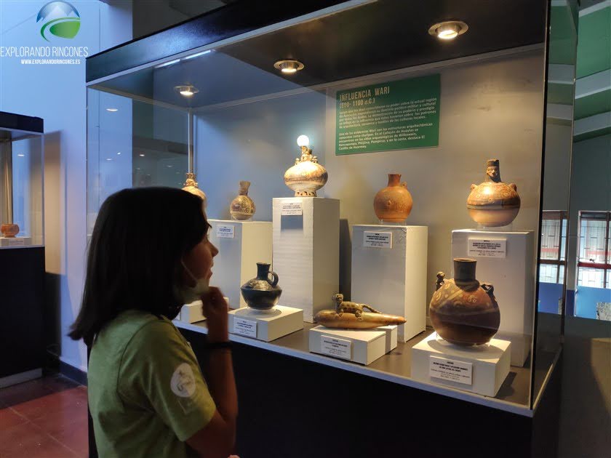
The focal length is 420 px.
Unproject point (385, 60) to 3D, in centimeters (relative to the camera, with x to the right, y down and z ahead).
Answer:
(34, -72, 180)

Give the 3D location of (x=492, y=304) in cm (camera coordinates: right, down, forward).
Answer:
(57, 23, 128)

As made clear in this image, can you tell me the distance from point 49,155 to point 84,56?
2.82ft

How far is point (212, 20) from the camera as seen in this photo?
1.67m

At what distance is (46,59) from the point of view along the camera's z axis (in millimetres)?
3516

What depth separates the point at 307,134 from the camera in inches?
85.8

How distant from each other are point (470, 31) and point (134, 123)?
68.2 inches

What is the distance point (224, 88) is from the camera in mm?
2145

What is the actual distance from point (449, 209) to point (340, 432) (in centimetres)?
98

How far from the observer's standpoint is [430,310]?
1343 millimetres

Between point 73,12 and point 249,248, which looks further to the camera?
point 73,12

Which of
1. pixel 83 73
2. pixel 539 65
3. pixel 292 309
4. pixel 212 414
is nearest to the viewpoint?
pixel 212 414

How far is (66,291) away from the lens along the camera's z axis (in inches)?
134

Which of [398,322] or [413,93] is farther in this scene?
[413,93]

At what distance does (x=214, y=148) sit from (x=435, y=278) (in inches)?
55.1

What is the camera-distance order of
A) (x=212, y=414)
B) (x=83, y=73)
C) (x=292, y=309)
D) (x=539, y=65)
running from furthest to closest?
(x=83, y=73) > (x=292, y=309) > (x=539, y=65) > (x=212, y=414)

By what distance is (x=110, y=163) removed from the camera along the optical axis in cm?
229

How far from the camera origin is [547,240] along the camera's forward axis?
3.89 ft

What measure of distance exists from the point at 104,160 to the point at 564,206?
85.6 inches

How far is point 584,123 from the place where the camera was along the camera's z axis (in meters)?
1.91

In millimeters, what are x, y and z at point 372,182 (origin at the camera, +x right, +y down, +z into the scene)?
(321, -220, 2016)

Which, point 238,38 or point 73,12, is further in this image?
point 73,12

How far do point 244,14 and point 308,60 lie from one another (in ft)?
1.14
